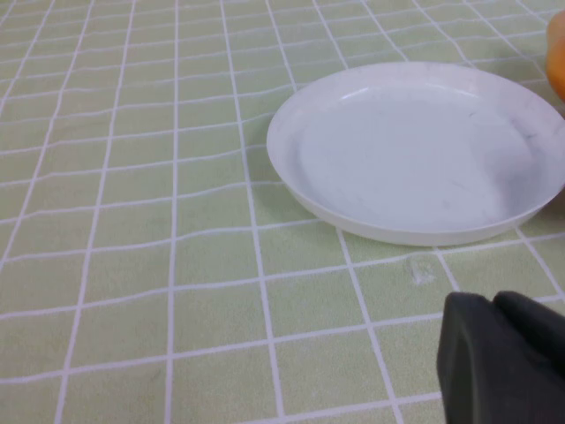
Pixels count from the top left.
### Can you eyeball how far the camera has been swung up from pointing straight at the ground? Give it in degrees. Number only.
49

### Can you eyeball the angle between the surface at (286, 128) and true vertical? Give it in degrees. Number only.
52

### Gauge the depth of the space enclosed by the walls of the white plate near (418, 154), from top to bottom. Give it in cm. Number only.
1.7

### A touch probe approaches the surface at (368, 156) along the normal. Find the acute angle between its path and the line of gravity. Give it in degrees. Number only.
1

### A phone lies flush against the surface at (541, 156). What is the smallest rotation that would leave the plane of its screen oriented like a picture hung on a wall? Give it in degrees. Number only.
62

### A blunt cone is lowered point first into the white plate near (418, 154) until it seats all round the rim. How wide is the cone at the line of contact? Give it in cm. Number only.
18.3

